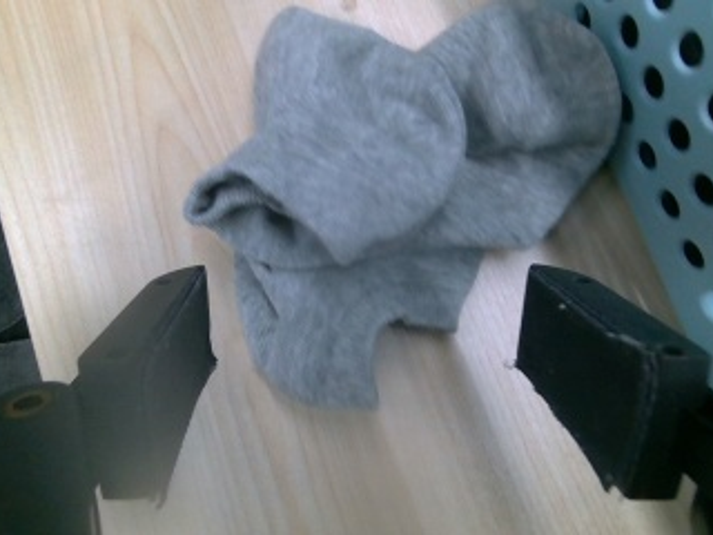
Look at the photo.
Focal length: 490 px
### Report the depth value at the basket wall at (709, 146).
Along the camera's viewing axis, the basket wall at (709, 146) is 11.8 cm out.

### Report the depth value at pixel (330, 170).
Along the camera's viewing axis, pixel (330, 170) is 13.6 cm out.

### Report the depth value at the sock at (386, 212).
Along the camera's viewing axis, the sock at (386, 212) is 13.7 cm out.

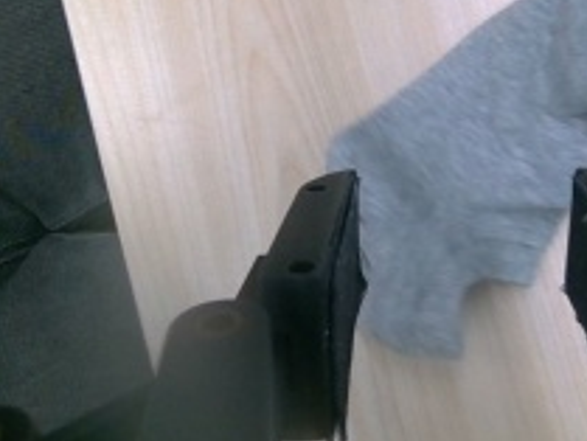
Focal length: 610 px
### Report the depth value at the limp grey sock at (506, 161).
Along the camera's viewing axis, the limp grey sock at (506, 161) is 19.5 cm out.

### Report the depth value at pixel (422, 316).
Along the camera's viewing axis, pixel (422, 316) is 20.5 cm out.

### Report the depth value at pixel (352, 431).
Along the camera's viewing axis, pixel (352, 431) is 22.3 cm out.

